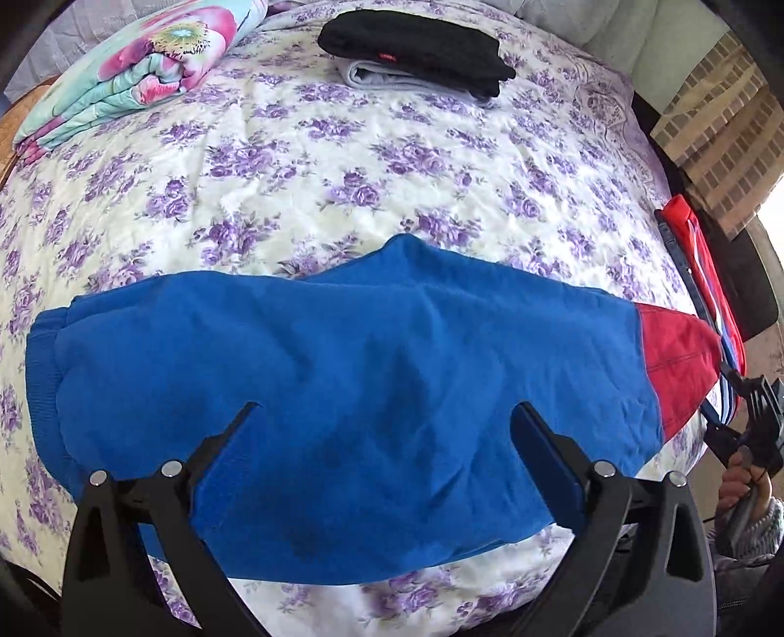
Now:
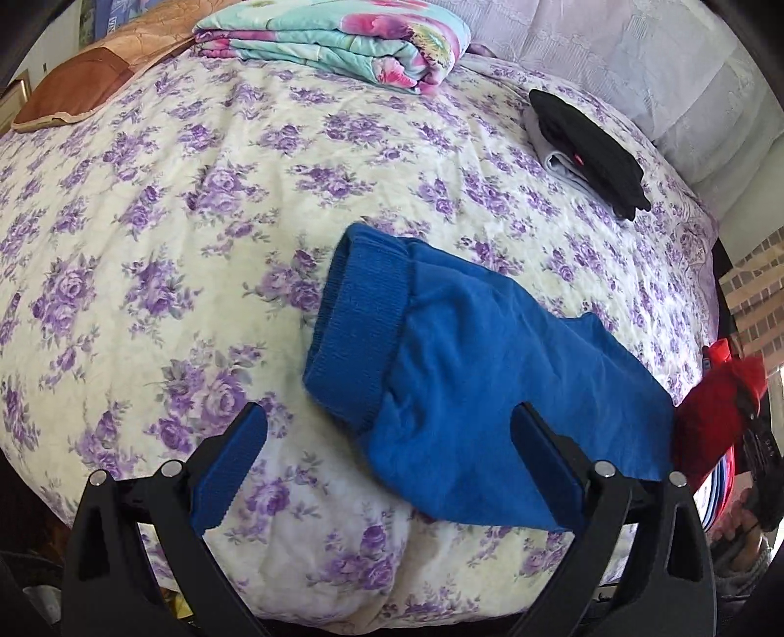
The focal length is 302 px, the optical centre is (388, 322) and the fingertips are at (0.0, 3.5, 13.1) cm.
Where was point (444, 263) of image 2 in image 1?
[86, 313]
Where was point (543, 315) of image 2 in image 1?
[254, 294]
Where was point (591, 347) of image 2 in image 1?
[396, 287]
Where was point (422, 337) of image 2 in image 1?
[69, 406]
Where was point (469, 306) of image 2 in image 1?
[99, 352]
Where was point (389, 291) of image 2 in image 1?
[34, 379]
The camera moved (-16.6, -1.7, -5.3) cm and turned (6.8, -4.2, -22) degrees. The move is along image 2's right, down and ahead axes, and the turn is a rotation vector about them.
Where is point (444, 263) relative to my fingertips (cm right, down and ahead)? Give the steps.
Match in image 1: (86, 313)
Lens distortion: too large to triangulate
Depth by eye ≈ 16.0 cm
Right of the camera = (x − centre x) × depth ÷ focal length = (444 − 388) × 16.0 ÷ 302 = 3.0 cm
Down from the camera = (y − centre y) × depth ÷ focal length = (263 − 322) × 16.0 ÷ 302 = -3.1 cm
Offset = (right, down, depth) − fingertips = (3.0, -3.1, 16.0) − (0.0, 3.5, 13.1) = (3.0, -6.6, 2.9) cm
Between the fingers? no
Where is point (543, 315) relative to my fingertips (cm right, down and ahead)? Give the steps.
Match in image 1: (254, 294)
Lens distortion: too large to triangulate
Depth by eye ≈ 20.2 cm
Right of the camera ≈ 11.5 cm
Down from the camera ≈ -0.5 cm
Offset = (right, down, depth) − fingertips = (11.5, -0.5, 20.2) − (0.0, 3.5, 13.1) = (11.5, -4.0, 7.1) cm
Between the fingers? no
